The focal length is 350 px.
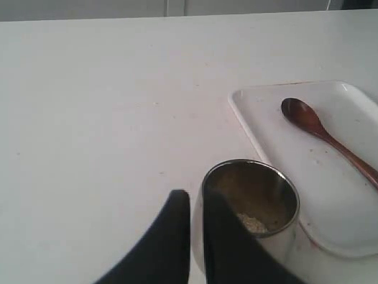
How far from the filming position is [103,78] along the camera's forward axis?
0.57 m

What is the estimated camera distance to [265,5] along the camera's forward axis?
935mm

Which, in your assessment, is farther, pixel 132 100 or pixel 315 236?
pixel 132 100

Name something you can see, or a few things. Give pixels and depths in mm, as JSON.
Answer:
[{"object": "cup", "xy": [268, 183], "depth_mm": 337}]

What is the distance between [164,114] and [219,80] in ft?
0.42

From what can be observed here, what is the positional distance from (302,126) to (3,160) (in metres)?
0.39

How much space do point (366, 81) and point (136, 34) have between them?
1.405 feet

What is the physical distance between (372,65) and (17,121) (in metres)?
0.60

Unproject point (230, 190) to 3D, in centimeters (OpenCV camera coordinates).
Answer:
(3.9, 4.5, 33.7)

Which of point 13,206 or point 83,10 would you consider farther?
point 83,10

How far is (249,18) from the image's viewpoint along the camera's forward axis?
780mm

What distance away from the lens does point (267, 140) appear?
0.48 meters

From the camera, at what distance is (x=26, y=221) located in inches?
14.82

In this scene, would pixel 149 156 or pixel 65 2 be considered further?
pixel 65 2

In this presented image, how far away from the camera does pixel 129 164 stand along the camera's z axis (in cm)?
43.5

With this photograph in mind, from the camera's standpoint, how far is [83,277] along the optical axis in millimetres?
318

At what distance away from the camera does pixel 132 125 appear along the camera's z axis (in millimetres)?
486

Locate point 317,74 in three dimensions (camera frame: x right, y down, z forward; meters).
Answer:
(0.223, -0.118, 0.610)
